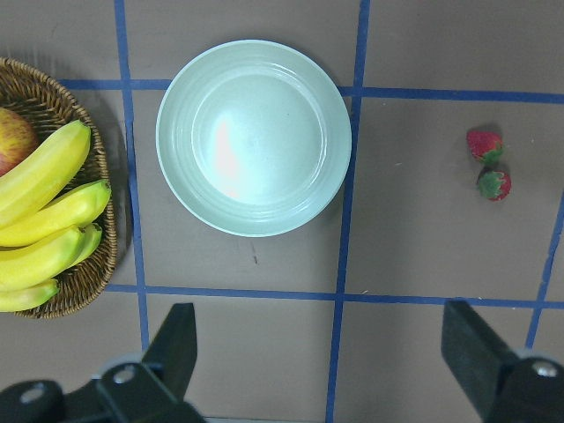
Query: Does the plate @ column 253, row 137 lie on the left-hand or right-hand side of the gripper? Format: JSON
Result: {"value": "left"}
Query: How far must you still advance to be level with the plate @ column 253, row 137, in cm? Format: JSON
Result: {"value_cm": 28.9}
